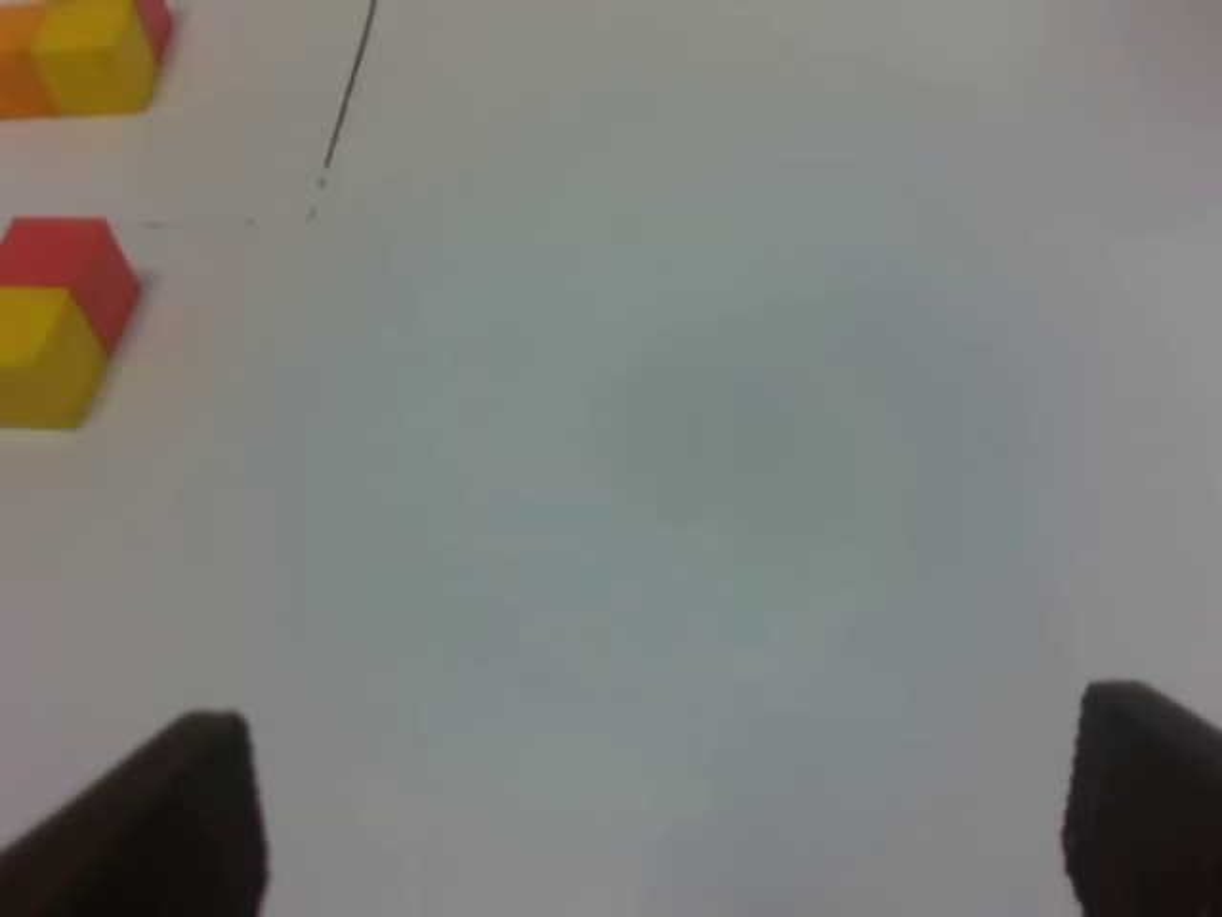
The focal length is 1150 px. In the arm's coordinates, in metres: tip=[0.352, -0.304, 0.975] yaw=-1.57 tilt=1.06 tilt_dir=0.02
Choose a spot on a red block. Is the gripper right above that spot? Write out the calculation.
Red block: at (67, 270)
Spot straight below the gripper: below the image
Offset right in the image ≈ -0.228 m
Offset up in the image ≈ 0.301 m
Image right, in the arm's axes = (cos(yaw), sin(yaw)) = (cos(-1.57), sin(-1.57)) = (0.001, -1.000)
Image up, in the arm's axes = (-sin(yaw), cos(yaw)) = (1.000, 0.001)
Move = offset right × image right + offset up × image up = -0.228 × (0.001, -1.000) + 0.301 × (1.000, 0.001) = (0.301, 0.228) m
New position = tip + move = (0.352, -0.304) + (0.301, 0.228) = (0.653, -0.076) m
Distance to move = √(0.301² + 0.228²) = 0.378 m
Lined up (within 0.02 m)? 0.378 ≥ 0.02, so no
